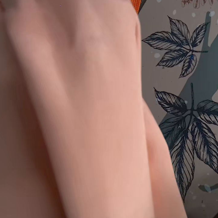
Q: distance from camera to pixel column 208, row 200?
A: Depth: 0.598 m.
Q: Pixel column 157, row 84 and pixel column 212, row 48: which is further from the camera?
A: Pixel column 157, row 84 lies farther out.
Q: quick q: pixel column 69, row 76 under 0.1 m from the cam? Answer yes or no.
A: Yes.
